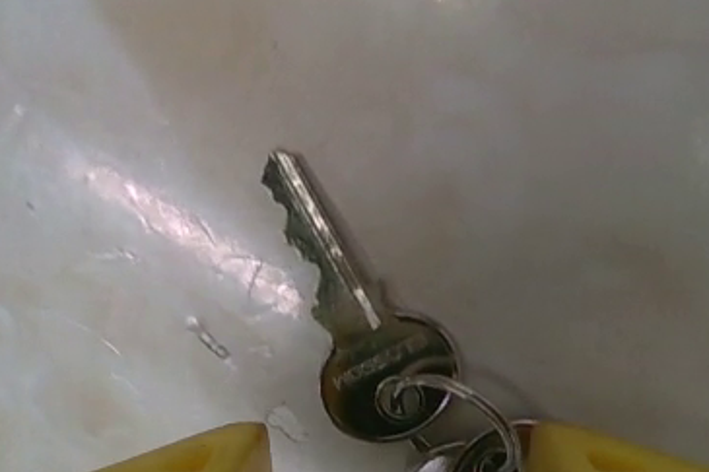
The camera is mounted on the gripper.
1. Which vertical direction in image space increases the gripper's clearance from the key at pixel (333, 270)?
down
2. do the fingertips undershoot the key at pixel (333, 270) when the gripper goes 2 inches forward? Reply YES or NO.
NO
